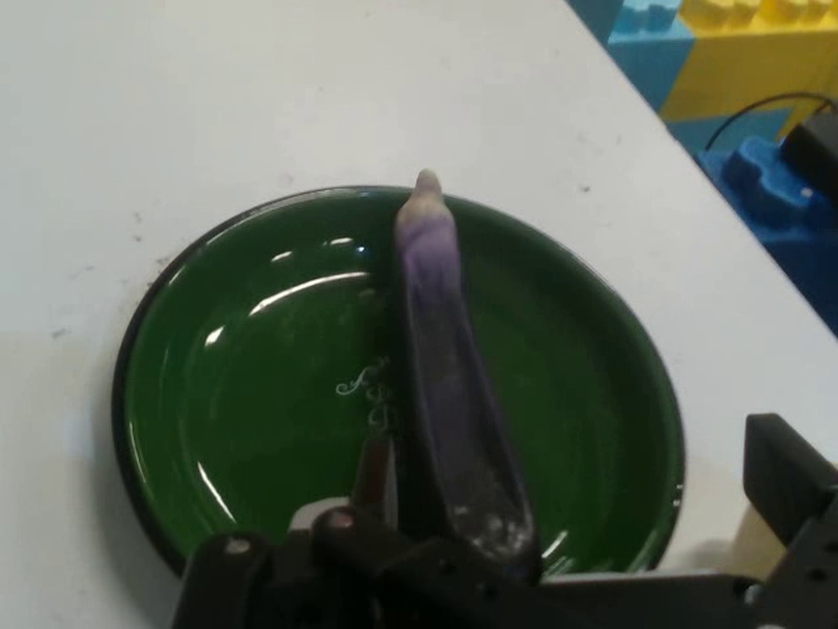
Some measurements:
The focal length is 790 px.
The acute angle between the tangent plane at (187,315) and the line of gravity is 36 degrees.
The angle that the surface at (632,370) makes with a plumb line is 34 degrees.
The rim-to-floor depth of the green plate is 3.0 cm.
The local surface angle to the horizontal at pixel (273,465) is 2 degrees.
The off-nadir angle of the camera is 41 degrees.
